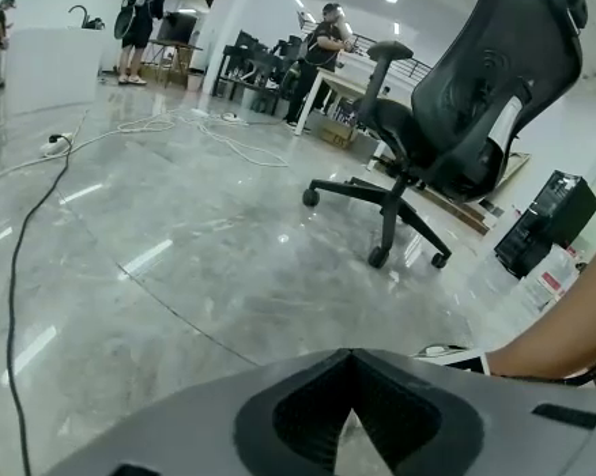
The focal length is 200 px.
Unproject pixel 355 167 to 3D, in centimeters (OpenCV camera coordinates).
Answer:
(54.4, -69.7, 191.3)

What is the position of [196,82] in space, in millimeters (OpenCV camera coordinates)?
(-1936, -2756, 3208)

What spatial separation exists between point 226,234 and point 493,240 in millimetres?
2624

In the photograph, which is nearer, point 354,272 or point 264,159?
point 354,272

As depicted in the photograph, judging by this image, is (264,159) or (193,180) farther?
(264,159)

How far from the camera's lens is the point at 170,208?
54.5 centimetres

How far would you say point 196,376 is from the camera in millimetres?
256

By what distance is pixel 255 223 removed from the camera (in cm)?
61.3

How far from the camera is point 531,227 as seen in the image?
1191 mm

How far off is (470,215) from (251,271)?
3.03m

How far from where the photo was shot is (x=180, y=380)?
0.24 meters

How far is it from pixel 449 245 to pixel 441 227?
15.50 inches

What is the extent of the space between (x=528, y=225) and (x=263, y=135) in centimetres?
262.4

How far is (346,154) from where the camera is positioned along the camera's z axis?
7.994 feet

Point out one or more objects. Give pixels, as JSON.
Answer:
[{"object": "black box", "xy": [546, 216]}, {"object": "black office chair", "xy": [457, 106]}]

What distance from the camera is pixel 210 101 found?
2.54m

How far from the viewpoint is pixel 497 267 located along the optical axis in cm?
118.1

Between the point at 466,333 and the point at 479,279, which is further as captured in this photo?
the point at 479,279
